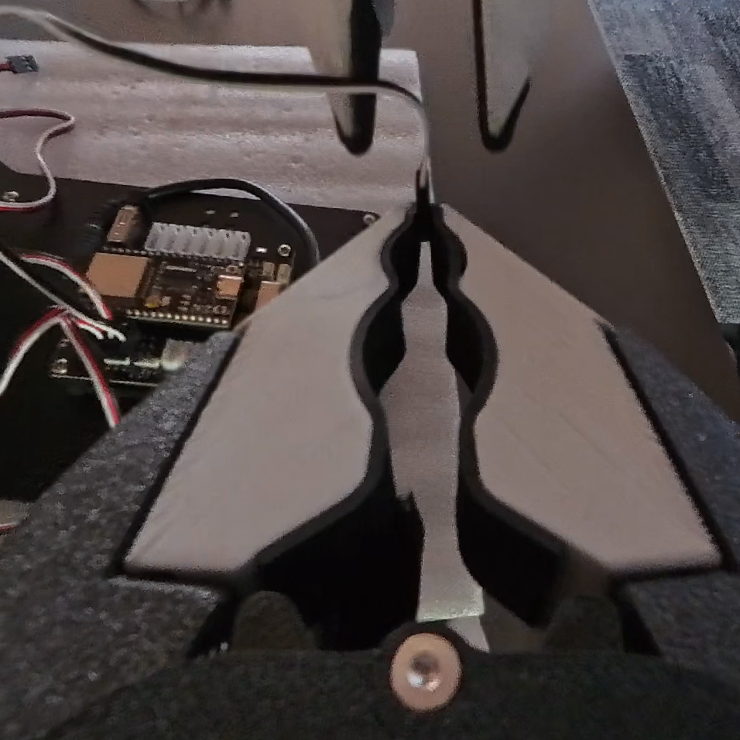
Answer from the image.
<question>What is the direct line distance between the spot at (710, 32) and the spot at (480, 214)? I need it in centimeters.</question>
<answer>~162.4 centimetres</answer>
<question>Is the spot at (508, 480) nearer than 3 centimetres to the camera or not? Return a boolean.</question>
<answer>false</answer>
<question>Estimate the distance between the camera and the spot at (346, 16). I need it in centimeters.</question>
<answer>Approximately 11.4 centimetres.</answer>
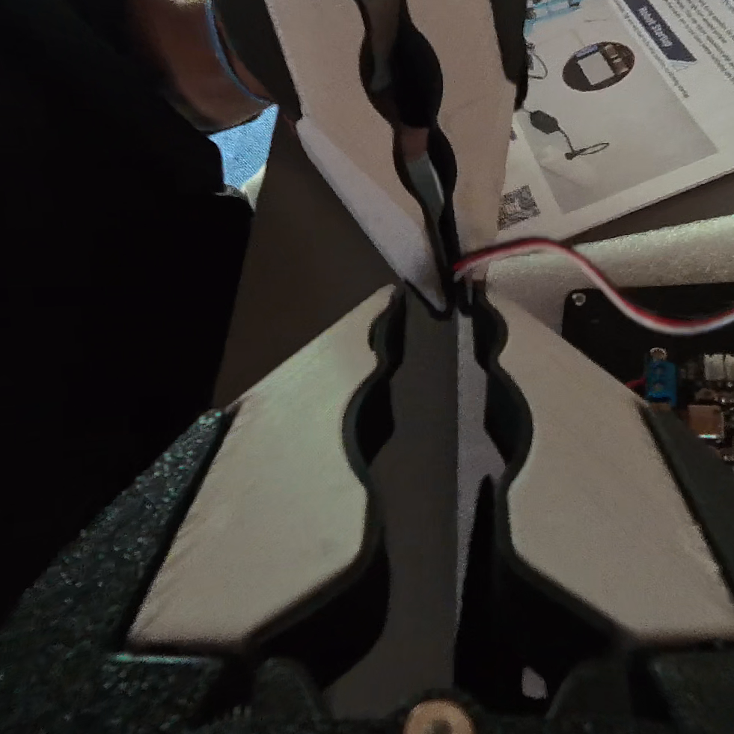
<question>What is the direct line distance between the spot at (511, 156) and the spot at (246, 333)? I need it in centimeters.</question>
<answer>~15.5 centimetres</answer>
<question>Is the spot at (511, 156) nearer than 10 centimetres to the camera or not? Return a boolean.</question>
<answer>false</answer>
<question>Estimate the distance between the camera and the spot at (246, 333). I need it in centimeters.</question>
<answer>Approximately 30.2 centimetres.</answer>
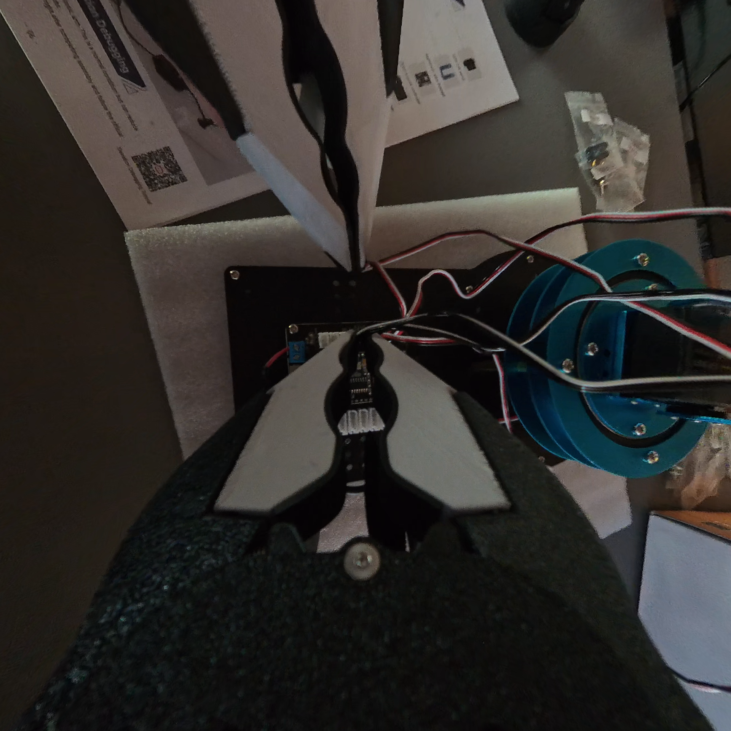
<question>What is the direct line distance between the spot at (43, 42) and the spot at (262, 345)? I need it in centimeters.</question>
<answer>~18.6 centimetres</answer>
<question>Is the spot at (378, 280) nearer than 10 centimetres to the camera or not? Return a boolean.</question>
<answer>false</answer>
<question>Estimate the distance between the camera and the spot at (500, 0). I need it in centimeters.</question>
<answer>Approximately 22.9 centimetres.</answer>
